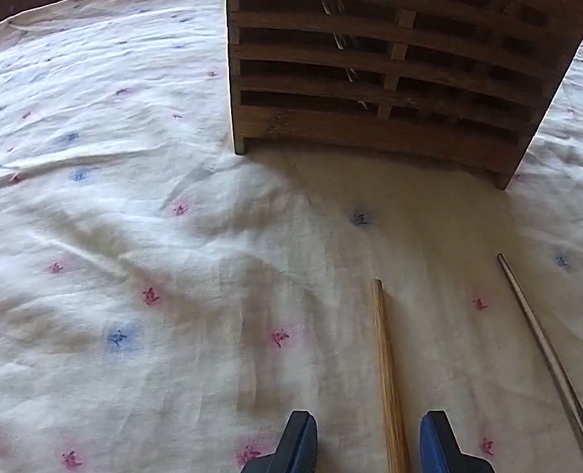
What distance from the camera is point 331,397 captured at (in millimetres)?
125

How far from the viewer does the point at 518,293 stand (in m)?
0.154

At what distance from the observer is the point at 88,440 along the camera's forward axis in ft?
0.369

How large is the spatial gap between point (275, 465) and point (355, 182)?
13.5 centimetres

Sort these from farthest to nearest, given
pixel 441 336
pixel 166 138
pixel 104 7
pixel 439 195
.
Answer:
pixel 104 7 > pixel 166 138 > pixel 439 195 > pixel 441 336

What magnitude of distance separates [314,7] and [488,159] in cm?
10.9

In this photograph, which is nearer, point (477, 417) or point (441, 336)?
point (477, 417)

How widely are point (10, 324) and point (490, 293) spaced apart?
190 mm

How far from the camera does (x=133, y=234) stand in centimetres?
16.7

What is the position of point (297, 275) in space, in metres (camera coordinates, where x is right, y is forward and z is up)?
(0.002, 0.156, -0.014)

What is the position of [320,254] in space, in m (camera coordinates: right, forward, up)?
(0.011, 0.164, -0.007)

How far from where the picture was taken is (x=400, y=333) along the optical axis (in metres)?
0.142

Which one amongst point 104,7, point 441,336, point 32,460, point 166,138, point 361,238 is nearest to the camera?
point 32,460

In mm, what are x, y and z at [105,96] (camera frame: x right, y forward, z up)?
(-120, 247, 93)

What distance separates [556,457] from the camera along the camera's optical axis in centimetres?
10.9

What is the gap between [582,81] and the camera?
328 millimetres

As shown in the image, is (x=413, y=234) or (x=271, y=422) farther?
(x=413, y=234)

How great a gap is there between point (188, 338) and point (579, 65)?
0.462 metres

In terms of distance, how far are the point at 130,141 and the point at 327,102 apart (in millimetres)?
103

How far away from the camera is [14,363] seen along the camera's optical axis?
0.422 ft

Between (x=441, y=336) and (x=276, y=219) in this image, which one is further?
(x=276, y=219)

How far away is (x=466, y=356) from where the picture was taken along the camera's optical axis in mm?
136

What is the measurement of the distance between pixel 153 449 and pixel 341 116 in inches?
5.99
